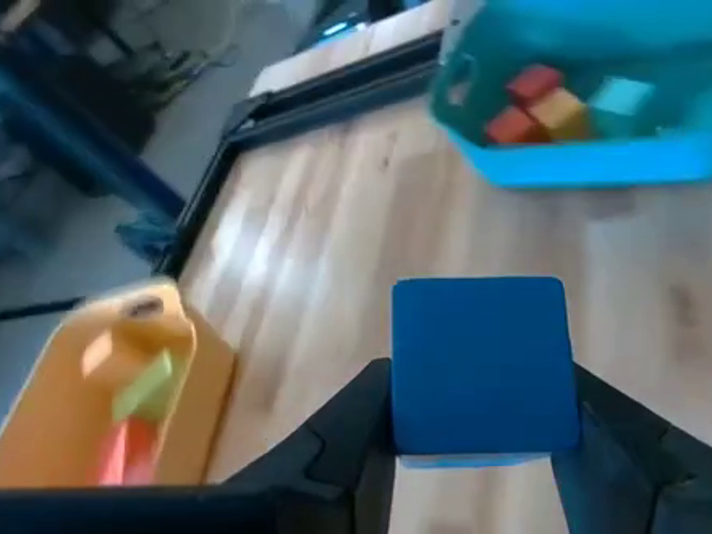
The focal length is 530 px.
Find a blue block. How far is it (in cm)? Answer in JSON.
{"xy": [481, 390], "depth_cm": 8.3}
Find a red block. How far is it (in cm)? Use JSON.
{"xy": [539, 80], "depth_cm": 40.0}
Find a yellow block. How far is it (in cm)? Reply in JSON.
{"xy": [560, 110], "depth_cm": 37.2}
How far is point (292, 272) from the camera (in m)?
0.463
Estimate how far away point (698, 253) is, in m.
0.300
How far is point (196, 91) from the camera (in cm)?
330.6
